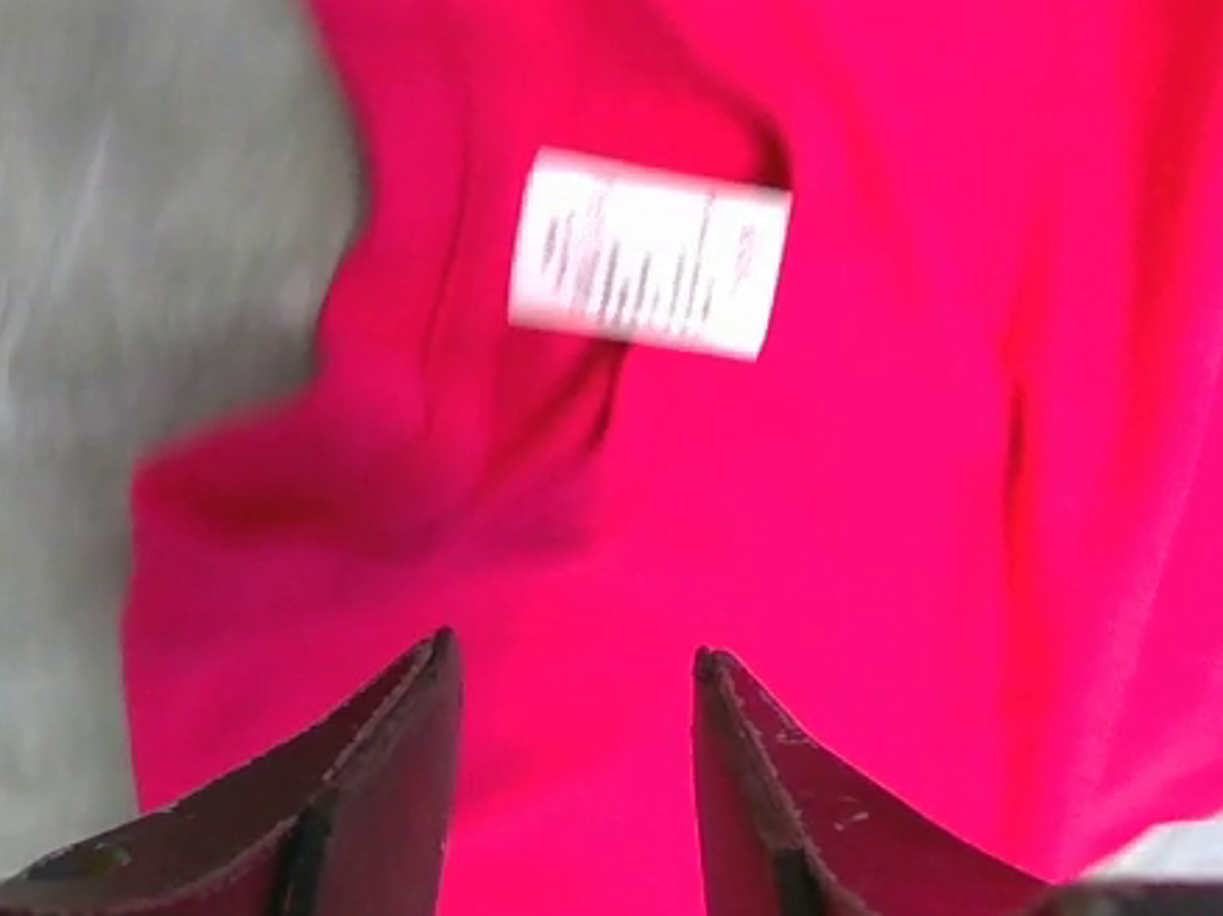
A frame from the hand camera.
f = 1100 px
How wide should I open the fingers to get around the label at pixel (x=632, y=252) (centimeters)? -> approximately 2.7 cm
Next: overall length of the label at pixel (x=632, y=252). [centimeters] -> approximately 4.3 cm
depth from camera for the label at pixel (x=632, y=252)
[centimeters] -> approximately 17.9 cm
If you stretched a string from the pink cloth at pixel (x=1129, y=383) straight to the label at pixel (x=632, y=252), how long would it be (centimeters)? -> approximately 14.1 cm
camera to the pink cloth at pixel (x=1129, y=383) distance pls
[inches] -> approximately 10.1 in
